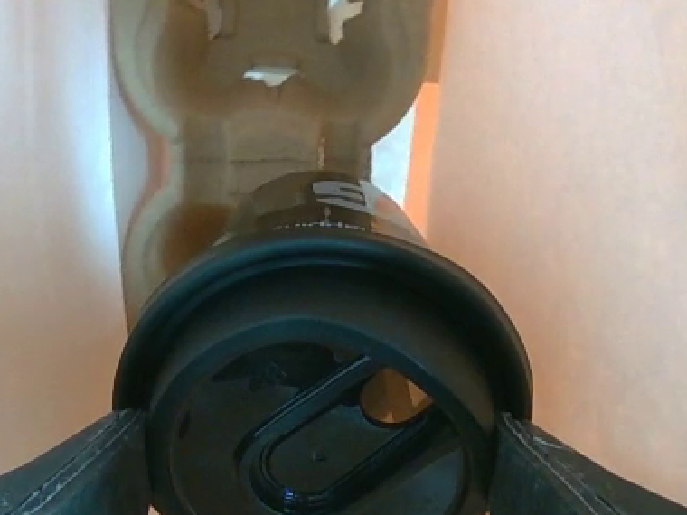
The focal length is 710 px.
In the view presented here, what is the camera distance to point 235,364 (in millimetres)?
130

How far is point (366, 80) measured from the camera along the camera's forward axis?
23.4 cm

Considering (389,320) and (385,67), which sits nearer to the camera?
(389,320)

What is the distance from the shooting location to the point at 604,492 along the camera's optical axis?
0.310 feet

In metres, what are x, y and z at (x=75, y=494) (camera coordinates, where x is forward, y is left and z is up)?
(0.097, 0.038, -0.034)

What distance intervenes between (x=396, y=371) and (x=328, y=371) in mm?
14

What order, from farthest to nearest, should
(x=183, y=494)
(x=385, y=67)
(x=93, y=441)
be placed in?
(x=385, y=67) → (x=183, y=494) → (x=93, y=441)

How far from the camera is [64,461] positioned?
0.104 meters

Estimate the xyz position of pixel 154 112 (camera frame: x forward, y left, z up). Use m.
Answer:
(0.216, 0.057, 0.043)

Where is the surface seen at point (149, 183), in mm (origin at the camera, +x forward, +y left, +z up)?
(235, 64, 24)

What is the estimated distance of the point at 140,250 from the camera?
0.760ft

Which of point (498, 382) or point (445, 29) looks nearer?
point (498, 382)

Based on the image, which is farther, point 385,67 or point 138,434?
point 385,67

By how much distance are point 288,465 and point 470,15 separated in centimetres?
15.8

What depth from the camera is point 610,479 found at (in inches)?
3.85

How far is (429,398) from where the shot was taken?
0.134 meters

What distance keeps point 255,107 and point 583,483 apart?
16.3 cm

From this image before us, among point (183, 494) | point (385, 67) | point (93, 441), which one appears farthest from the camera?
point (385, 67)

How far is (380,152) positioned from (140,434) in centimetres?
14.2

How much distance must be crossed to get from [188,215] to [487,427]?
132 millimetres

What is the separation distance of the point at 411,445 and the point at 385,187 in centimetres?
13.0

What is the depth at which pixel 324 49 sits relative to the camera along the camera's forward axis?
0.753 feet

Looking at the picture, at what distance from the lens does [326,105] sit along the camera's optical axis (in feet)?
0.768
